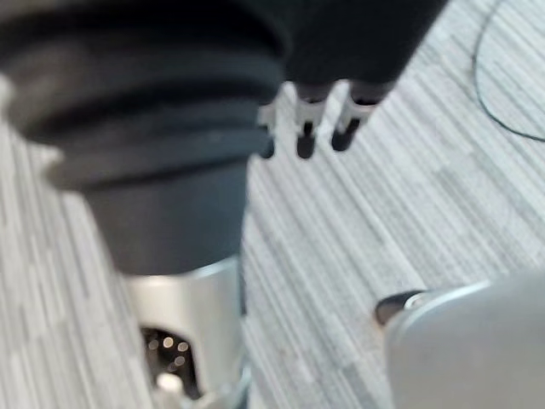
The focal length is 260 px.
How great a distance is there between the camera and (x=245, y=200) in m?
0.07

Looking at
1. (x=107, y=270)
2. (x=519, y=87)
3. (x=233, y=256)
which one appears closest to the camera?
(x=233, y=256)

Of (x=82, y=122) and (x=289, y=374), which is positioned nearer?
(x=82, y=122)

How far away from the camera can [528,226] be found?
0.47m

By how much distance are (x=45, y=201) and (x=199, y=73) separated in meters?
1.26

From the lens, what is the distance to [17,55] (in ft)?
0.18

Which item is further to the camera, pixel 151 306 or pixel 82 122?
pixel 151 306

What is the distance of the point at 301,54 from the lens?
0.200ft

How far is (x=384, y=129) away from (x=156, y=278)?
621 mm

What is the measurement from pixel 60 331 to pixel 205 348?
41.74 inches

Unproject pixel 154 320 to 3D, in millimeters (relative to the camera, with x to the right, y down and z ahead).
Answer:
(-41, 40, 94)

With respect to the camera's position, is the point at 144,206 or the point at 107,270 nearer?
the point at 144,206

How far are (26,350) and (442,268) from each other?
52.40 inches

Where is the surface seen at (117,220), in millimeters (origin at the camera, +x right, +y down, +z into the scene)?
(-47, 2, 81)

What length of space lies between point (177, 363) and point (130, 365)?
0.81 meters

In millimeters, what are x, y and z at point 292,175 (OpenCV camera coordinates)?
(68, -95, 640)

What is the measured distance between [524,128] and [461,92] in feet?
0.45

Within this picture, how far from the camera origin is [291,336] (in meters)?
0.57

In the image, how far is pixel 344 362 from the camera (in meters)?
0.53

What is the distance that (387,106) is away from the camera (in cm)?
58.8

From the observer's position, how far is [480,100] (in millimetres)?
523

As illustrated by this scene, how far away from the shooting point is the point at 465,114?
1.741ft

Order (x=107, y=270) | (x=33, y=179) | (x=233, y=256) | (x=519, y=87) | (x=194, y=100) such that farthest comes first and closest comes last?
(x=33, y=179) → (x=107, y=270) → (x=519, y=87) → (x=233, y=256) → (x=194, y=100)
